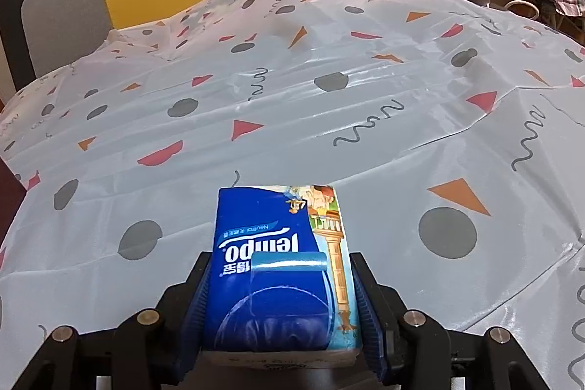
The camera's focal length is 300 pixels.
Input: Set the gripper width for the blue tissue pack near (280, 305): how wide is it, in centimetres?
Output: 4.9 centimetres
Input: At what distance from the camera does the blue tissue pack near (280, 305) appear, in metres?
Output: 0.090 metres
